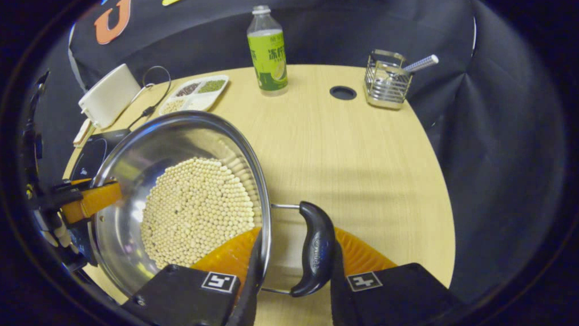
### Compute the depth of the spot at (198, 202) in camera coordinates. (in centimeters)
about 20.5 cm

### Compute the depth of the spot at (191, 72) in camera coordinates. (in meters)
about 0.551 m

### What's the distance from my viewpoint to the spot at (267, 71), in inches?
about 11.8 in

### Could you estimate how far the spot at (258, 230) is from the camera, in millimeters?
about 134 mm

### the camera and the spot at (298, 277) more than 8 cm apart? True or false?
true

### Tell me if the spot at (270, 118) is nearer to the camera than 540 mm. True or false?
true

